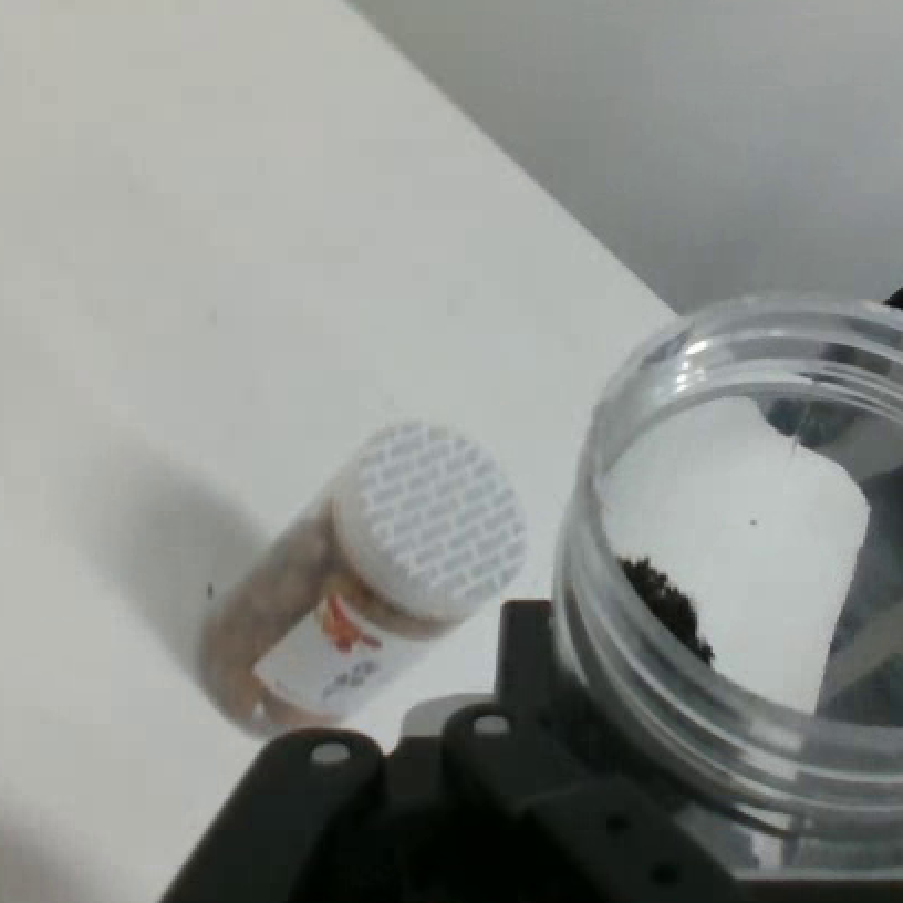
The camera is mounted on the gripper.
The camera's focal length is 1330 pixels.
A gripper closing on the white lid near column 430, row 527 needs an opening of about 2.4 inches.
